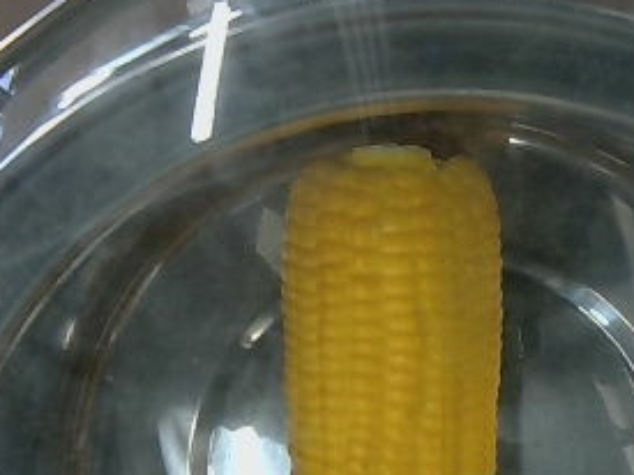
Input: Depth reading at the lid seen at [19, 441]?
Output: The lid seen at [19, 441] lies at roughly 8.9 inches from the camera.
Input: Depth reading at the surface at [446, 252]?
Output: The surface at [446, 252] lies at roughly 9.1 inches from the camera.
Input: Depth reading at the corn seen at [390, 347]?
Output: The corn seen at [390, 347] lies at roughly 9.1 inches from the camera.
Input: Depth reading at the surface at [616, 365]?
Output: The surface at [616, 365] lies at roughly 11.4 inches from the camera.
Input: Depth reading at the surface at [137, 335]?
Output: The surface at [137, 335] lies at roughly 10.2 inches from the camera.
